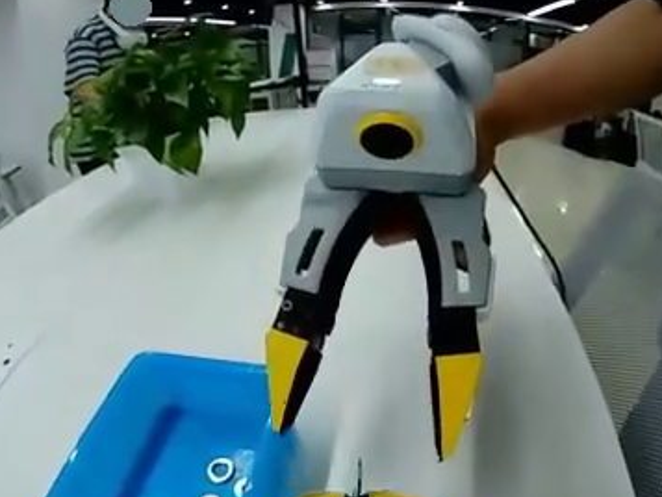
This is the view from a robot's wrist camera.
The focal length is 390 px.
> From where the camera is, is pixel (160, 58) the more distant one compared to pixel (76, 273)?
Yes
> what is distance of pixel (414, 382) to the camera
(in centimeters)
28.1 centimeters
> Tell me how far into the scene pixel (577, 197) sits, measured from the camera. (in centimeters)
290.1 centimeters
